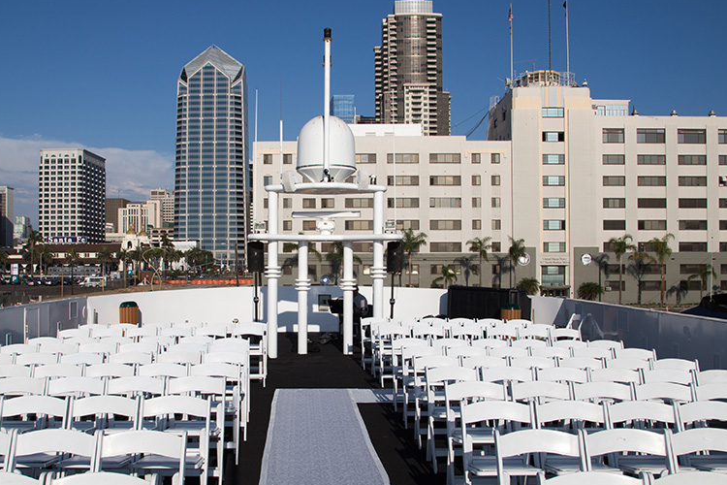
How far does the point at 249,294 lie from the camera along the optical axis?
872 inches

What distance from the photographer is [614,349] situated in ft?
31.7

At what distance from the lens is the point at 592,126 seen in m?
62.7

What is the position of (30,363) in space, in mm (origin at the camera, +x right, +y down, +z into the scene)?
(-4029, 1461, 7692)

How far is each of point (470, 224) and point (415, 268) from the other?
648 centimetres

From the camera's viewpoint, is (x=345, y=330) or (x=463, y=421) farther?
(x=345, y=330)

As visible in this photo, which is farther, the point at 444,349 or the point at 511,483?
the point at 444,349

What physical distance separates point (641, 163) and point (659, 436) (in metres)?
63.7

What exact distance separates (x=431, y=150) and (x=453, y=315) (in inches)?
1691

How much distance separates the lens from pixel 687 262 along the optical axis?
6276cm

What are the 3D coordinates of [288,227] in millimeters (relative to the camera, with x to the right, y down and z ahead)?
(-6707, -1306, 58496)

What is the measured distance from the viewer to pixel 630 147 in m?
62.9

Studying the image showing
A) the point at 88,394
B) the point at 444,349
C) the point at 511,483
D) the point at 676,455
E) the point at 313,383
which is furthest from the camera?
the point at 313,383

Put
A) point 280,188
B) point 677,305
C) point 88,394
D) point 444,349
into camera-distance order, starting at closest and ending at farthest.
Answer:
point 88,394
point 444,349
point 280,188
point 677,305

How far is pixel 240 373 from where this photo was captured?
7.50 meters

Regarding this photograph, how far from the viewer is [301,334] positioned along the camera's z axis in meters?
15.4

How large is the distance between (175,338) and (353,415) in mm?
4070

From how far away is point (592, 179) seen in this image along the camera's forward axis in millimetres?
62425

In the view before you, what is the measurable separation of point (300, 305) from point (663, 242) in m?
53.8

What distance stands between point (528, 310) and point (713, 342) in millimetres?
7272

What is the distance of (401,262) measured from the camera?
16.3 metres

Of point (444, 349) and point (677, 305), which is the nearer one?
point (444, 349)

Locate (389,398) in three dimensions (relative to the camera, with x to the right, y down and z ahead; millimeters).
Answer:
(389, 2454, 10498)
